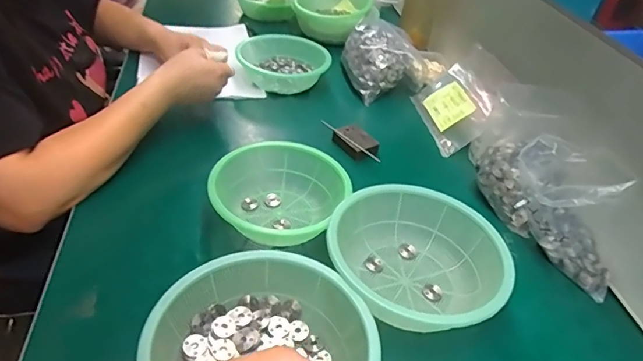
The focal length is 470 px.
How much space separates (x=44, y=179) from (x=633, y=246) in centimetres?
74.4

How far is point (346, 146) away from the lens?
714 millimetres

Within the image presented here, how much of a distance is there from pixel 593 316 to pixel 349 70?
0.541 meters

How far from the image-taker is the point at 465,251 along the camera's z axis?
549 mm

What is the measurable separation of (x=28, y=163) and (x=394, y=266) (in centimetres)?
42.4

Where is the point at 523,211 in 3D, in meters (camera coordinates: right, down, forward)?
(0.259, 0.039, 0.599)

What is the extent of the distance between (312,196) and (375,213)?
0.101m

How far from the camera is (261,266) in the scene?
17.89 inches

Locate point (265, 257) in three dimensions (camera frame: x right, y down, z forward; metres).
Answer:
(-0.054, 0.074, 0.448)

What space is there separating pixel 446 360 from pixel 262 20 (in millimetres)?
910

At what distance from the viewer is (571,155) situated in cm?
52.1

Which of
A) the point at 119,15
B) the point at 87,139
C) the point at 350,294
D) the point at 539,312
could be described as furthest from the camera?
the point at 119,15

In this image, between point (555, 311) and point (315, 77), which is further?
point (315, 77)

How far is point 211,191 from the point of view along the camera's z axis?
0.513m

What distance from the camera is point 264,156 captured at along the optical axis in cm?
60.7

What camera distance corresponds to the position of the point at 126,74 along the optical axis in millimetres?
893

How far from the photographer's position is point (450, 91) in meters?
0.793

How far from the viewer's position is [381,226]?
56.0 centimetres

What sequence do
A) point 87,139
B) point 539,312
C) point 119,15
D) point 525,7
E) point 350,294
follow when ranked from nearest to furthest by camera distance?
1. point 350,294
2. point 539,312
3. point 87,139
4. point 525,7
5. point 119,15

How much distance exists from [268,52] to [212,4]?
1.466ft

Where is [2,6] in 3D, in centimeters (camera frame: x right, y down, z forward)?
(-41.1, -22.5, 59.9)

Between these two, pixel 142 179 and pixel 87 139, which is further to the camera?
pixel 142 179
